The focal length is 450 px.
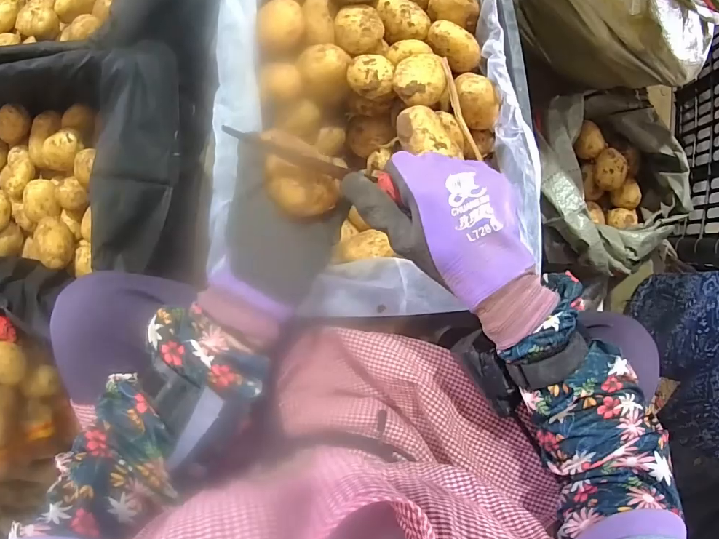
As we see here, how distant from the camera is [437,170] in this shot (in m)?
0.295

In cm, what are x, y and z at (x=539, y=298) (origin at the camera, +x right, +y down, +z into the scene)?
(12.3, 2.0, 28.6)

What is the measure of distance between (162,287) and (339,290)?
0.167 metres

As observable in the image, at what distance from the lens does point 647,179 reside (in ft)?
2.065

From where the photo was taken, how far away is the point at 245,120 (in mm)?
452

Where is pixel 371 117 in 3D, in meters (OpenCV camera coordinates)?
(0.020, -0.200, 0.573)

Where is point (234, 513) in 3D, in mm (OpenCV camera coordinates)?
(-58, 124, 197)

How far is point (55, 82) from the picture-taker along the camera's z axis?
1.571ft

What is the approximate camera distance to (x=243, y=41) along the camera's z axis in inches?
17.86

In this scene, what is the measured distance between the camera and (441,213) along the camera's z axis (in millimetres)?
290

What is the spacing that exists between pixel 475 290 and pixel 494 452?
16.8cm

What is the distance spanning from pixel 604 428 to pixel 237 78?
47.5cm

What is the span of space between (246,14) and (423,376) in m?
0.441

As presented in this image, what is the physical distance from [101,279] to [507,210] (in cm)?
33.8

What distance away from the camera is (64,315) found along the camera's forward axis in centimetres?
32.8

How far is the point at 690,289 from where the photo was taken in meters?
0.523

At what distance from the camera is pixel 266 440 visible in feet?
1.205
